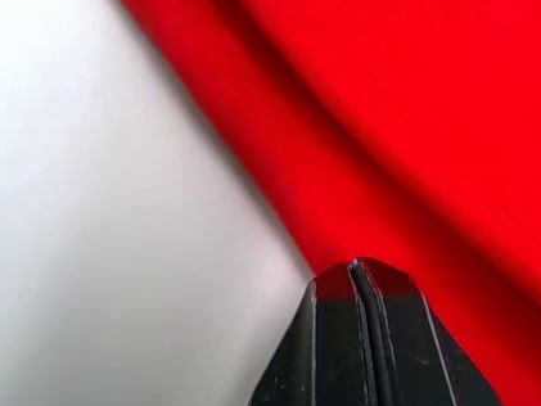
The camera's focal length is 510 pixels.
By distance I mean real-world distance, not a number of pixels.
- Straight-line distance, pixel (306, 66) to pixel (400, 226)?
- Somewhere around 0.051 meters.
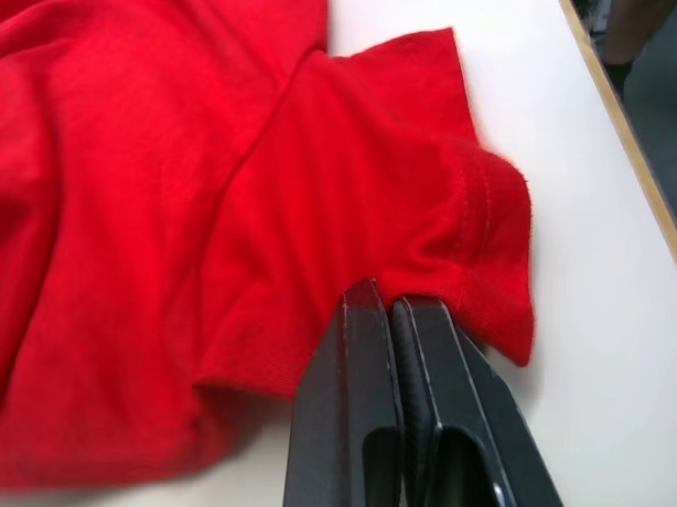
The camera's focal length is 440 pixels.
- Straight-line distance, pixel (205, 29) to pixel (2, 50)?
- Somewhere around 0.095 meters.
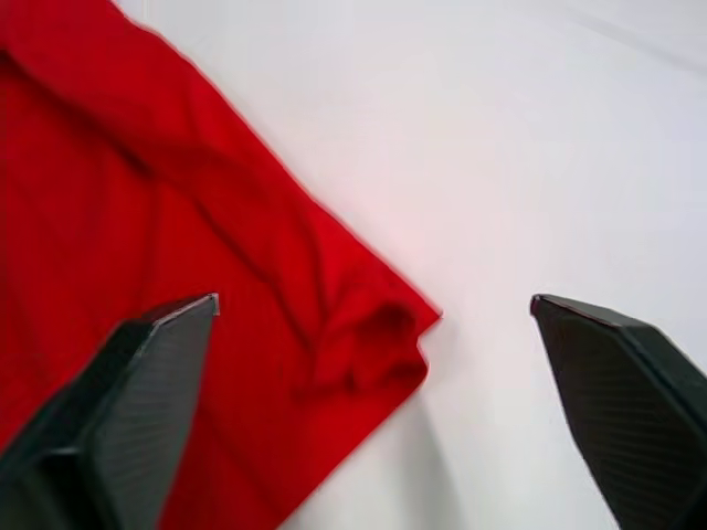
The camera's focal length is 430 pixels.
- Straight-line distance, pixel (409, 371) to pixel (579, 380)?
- Somewhere around 0.084 meters.
